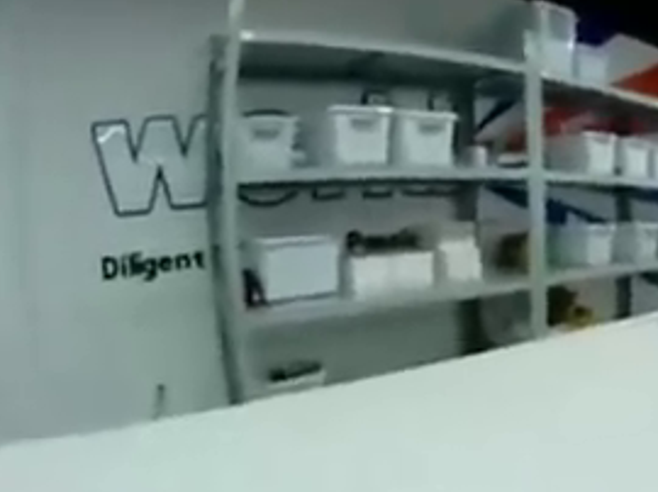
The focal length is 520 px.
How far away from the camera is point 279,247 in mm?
2255

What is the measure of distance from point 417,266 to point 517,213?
1.038 m

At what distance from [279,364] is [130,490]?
6.799 ft

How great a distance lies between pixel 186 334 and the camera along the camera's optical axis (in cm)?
248.6

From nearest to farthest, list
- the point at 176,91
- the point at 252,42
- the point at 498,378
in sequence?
the point at 498,378 < the point at 252,42 < the point at 176,91

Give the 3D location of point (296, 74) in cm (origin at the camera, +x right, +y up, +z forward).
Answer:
(-20.8, 87.2, 256.9)

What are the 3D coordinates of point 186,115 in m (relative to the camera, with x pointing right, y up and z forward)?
(-0.741, 0.643, 2.476)

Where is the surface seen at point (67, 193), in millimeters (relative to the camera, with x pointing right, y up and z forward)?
(-1284, 271, 2254)

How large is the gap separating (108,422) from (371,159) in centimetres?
177.2

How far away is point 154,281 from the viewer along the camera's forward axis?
7.971ft

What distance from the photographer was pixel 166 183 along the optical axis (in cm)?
245.0

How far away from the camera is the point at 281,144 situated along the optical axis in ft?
7.100

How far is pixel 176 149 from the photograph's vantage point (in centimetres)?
246.7

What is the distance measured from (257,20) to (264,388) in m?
1.868

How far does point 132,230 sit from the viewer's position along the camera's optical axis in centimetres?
239.0

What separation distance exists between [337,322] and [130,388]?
116.2cm

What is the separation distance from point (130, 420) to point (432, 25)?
2.770m

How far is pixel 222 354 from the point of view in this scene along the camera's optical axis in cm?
255.0

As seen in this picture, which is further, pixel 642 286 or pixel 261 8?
pixel 642 286

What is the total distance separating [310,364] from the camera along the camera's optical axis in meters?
2.715

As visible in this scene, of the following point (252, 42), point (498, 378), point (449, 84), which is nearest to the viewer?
point (498, 378)

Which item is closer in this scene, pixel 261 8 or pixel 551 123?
pixel 261 8

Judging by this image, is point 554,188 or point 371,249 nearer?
point 371,249
